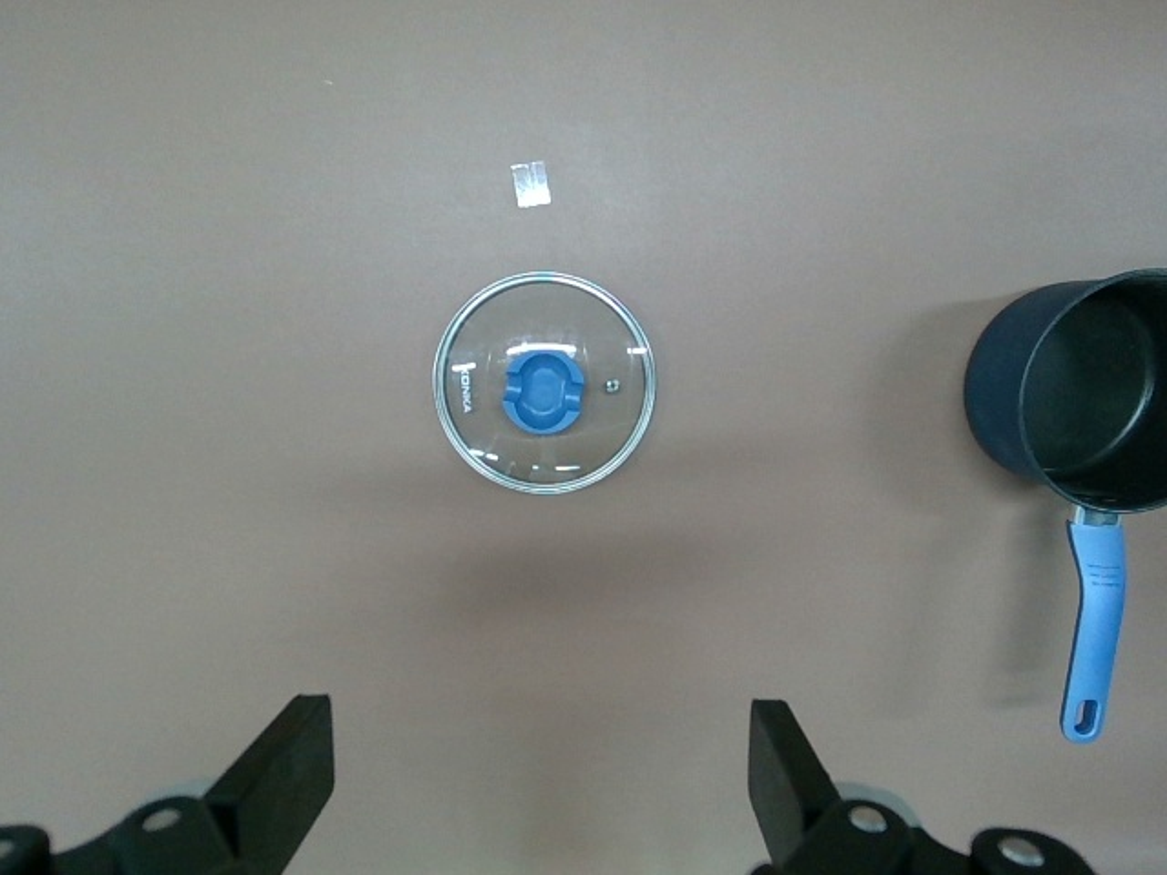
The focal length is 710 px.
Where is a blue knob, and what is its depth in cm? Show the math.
Location: (544, 378)
Edges: (538, 432), (549, 351)
Size in pixels = sqrt((549 - 538)^2 + (432 - 351)^2) = 82 px
Actual size: about 5.8 cm
Distance = focal length * actual size / size in pixels = 710 * 5.8 / 82 = 50.2 cm
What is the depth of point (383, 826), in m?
0.619
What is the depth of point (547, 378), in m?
0.497
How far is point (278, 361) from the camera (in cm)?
54.0
